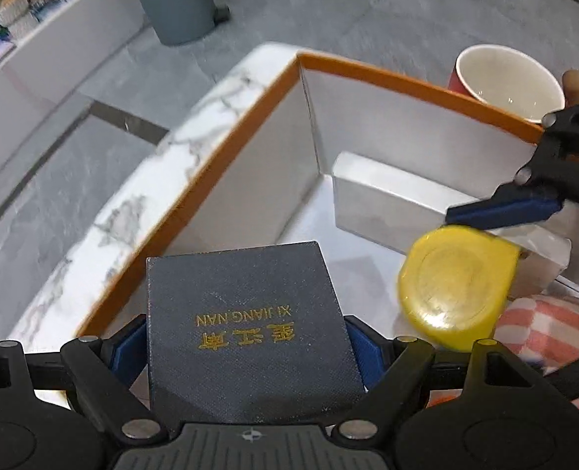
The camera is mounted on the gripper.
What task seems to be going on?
Moving items into or out of a bin
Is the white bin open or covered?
Open at the top
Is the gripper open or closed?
The gripper is closed around a dark box.
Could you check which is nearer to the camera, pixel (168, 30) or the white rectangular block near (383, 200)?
The white rectangular block near (383, 200)
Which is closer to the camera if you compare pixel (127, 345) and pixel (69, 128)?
Pixel (127, 345)
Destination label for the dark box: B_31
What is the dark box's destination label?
B_31
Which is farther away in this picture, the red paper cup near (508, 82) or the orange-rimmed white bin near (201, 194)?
The red paper cup
